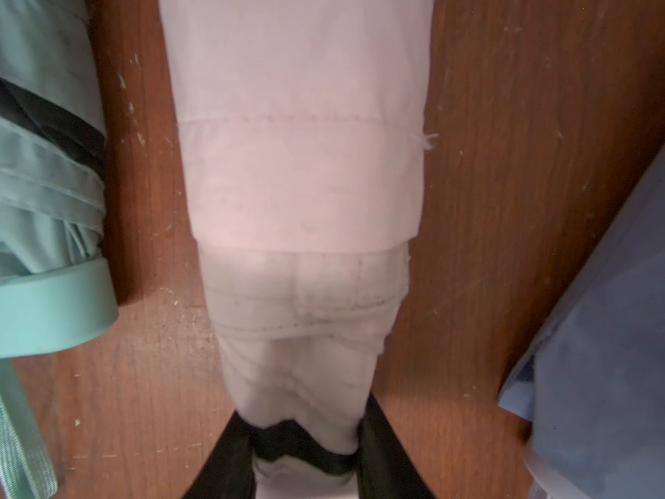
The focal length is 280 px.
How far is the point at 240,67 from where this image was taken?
5.9 centimetres

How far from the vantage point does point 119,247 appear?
0.102 m

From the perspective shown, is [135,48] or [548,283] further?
[548,283]

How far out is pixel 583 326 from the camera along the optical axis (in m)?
0.099

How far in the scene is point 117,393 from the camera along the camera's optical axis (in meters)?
0.112

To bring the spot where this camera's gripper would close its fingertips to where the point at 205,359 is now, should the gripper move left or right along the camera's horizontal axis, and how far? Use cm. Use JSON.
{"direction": "left", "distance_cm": 4.6}

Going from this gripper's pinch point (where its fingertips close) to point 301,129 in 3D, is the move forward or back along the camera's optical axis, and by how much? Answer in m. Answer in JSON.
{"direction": "back", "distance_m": 0.036}

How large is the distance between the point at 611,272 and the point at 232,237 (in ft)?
0.387

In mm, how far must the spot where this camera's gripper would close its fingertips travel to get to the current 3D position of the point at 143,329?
74

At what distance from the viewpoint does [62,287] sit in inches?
3.12

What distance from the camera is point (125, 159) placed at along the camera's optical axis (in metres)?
0.097

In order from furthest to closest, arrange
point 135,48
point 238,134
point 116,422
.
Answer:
point 116,422 > point 135,48 > point 238,134

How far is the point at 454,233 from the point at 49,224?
0.134 meters

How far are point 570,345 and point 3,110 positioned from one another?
0.180 m

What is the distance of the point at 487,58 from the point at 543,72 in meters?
0.021

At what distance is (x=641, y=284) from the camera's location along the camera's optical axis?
0.091 metres

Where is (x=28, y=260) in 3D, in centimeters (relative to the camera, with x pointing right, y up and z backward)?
(-8.9, -0.3, -7.5)

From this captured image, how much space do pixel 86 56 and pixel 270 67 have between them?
7.0cm

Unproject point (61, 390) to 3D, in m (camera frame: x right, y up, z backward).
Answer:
(-0.115, -0.056, -0.111)

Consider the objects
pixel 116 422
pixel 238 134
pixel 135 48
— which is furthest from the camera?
pixel 116 422

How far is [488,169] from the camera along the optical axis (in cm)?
10.7

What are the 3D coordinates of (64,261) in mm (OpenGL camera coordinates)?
(-83, -4, -80)

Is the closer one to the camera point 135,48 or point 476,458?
point 135,48

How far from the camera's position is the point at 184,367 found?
0.112 meters

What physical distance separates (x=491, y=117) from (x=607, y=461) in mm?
107

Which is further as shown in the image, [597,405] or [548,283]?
[548,283]

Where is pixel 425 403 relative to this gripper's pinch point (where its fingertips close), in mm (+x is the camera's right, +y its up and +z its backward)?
(45, -10, -25)
